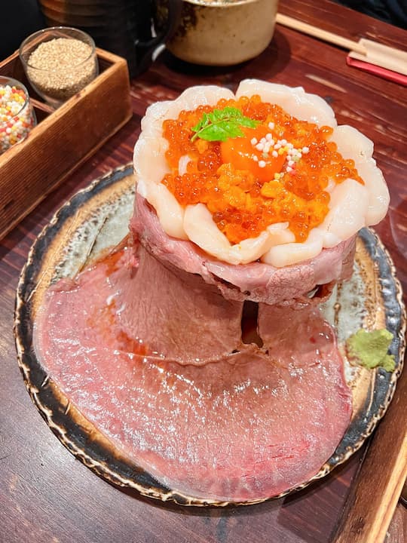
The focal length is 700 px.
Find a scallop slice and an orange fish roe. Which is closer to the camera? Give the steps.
Scallop slice: pixel (290, 100), depth ≈ 36.4 cm
Orange fish roe: pixel (257, 170), depth ≈ 32.9 cm
Depths: 32.9 < 36.4
Closer to the camera: orange fish roe
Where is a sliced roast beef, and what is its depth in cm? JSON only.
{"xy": [197, 403], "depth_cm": 36.5}
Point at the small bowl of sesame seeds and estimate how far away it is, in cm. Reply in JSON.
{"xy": [59, 62], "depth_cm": 46.6}
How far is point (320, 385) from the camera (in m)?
0.370
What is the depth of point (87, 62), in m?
0.455
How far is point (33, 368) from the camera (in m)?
0.365
